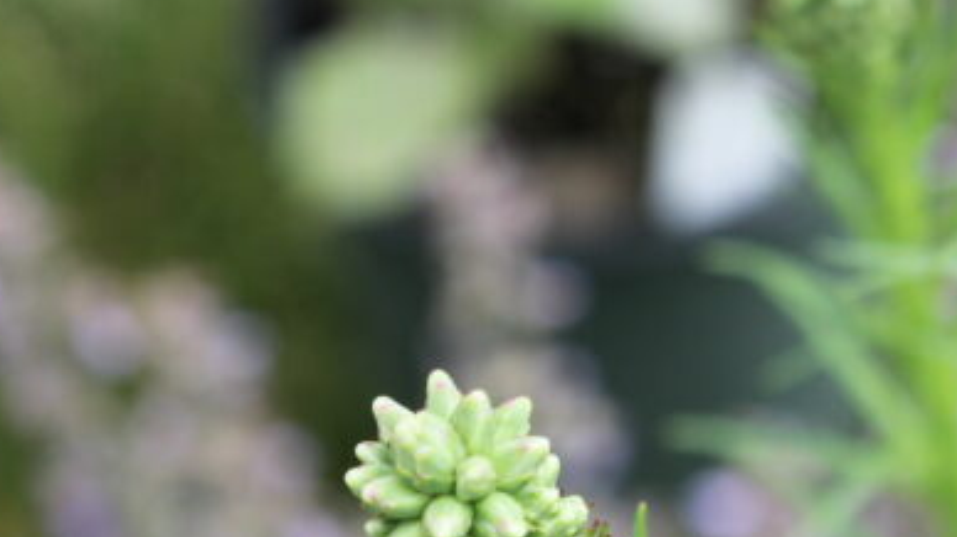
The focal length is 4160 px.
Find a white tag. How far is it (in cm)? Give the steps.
Position in the image: (718, 144)
Edges: (686, 232), (753, 57)
Apparent span = sqrt((753 - 686)^2 + (232 - 57)^2) = 187 px
True span ≈ 5.0 cm
Distance from the camera = focal length * true span / apparent span = 4160 * 5.0 / 187 = 111.2 cm
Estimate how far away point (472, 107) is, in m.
1.112
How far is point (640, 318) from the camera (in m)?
1.089
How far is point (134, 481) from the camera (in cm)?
95.0
